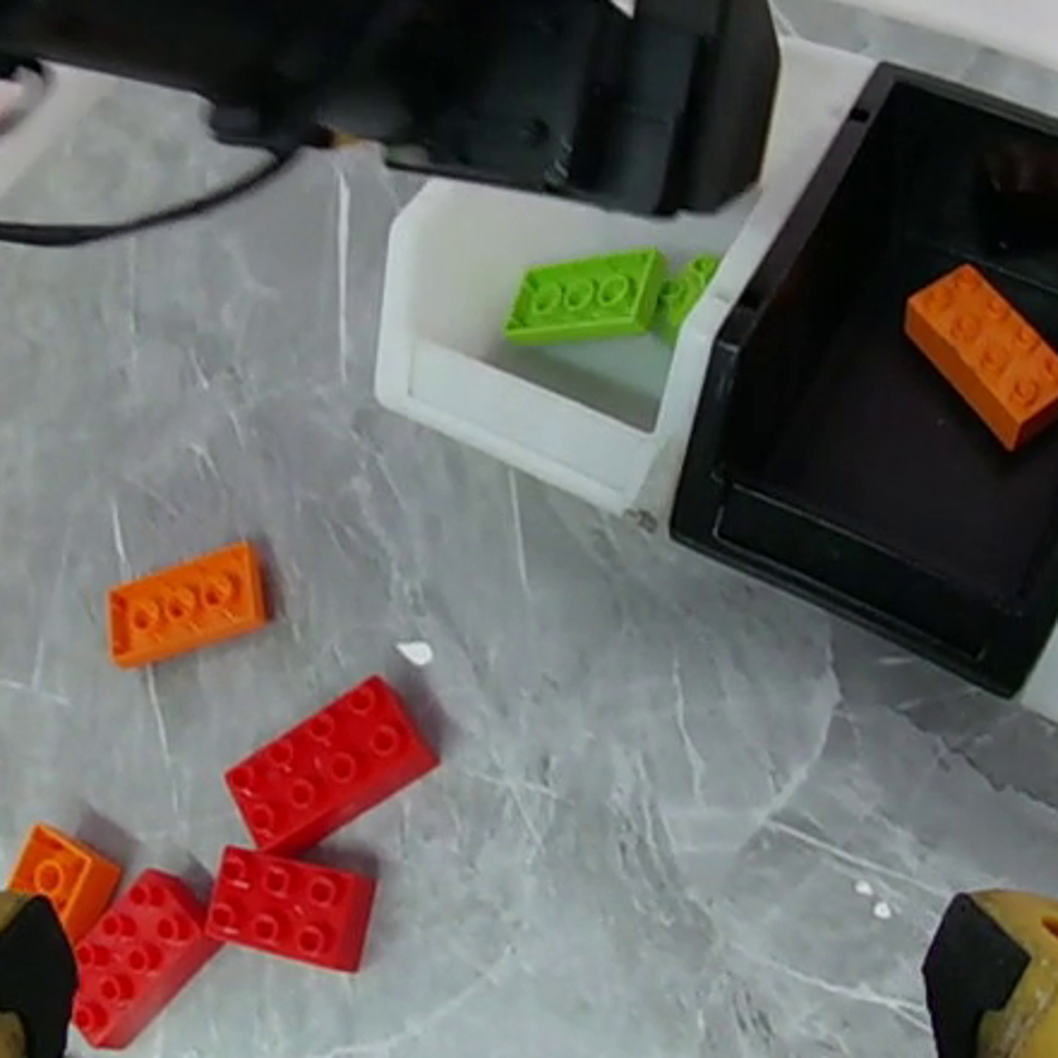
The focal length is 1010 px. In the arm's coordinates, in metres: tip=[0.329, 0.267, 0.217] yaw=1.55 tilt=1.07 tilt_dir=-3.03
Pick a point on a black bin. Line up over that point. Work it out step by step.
Black bin: at (874, 584)
Spot straight below the gripper: (675, 1011)
Gap right in the image ≈ 0.070 m
Gap up in the image ≈ 0.112 m
Image right, in the arm's axes = (cos(yaw), sin(yaw)) = (cos(1.55), sin(1.55)) = (0.021, 1.000)
Image up, in the arm's axes = (-sin(yaw), cos(yaw)) = (-1.000, 0.021)
Move = gap right * image right + gap up * image up = 0.070 * (0.021, 1.000) + 0.112 * (-1.000, 0.021) = (-0.111, 0.072) m
New position = tip + move = (0.329, 0.267) + (-0.111, 0.072) = (0.218, 0.339) m
Length of the move = sqrt((-0.111)^2 + 0.072^2) = 0.132 m
Lined up to begin with (within 0.02 m)? 0.132 >= 0.02, so no
